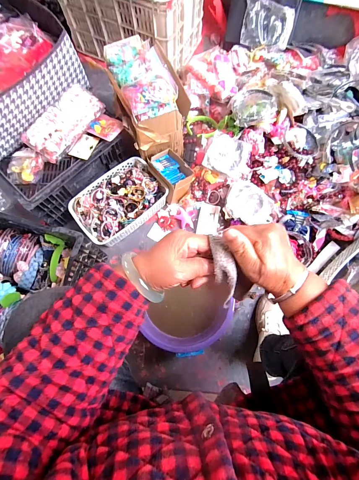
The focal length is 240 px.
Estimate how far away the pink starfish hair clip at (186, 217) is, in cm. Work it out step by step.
Edge pixels: (179, 207), (192, 230)
Actual size: about 9.3 cm
Size in pixels = sqrt((192 - 179)^2 + (230 - 207)^2) = 26 px
Depth = focal length * actual size / size in pixels = 240 * 9.3 / 26 = 85.8 cm
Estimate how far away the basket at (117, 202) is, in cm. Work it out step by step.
Edge pixels: (82, 231), (153, 175)
Actual size: about 30.0 cm
Size in pixels = sqrt((153 - 82)^2 + (231 - 175)^2) = 90 px
Depth = focal length * actual size / size in pixels = 240 * 30.0 / 90 = 80.0 cm
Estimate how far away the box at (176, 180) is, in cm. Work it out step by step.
Edge pixels: (154, 155), (178, 202)
Actual size: about 17.9 cm
Size in pixels = sqrt((178 - 154)^2 + (202 - 155)^2) = 53 px
Depth = focal length * actual size / size in pixels = 240 * 17.9 / 53 = 81.1 cm
